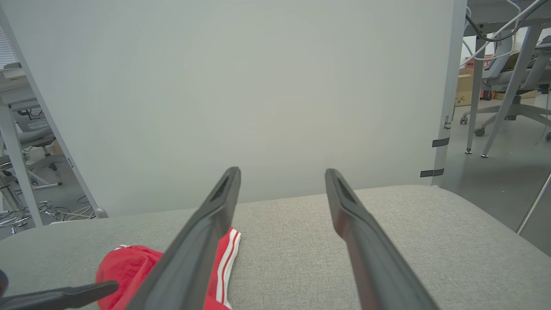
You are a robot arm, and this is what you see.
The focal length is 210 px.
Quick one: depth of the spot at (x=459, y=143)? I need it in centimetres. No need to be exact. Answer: 144
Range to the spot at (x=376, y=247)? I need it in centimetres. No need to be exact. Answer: 7
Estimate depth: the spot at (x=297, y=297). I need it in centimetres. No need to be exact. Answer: 24
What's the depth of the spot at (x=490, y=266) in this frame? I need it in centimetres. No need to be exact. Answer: 24
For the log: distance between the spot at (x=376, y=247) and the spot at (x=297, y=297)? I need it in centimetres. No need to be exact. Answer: 22
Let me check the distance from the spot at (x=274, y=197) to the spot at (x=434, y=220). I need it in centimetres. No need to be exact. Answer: 44
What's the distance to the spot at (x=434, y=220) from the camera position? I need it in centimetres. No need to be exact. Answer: 33
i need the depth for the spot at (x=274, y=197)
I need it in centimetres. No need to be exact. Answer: 69
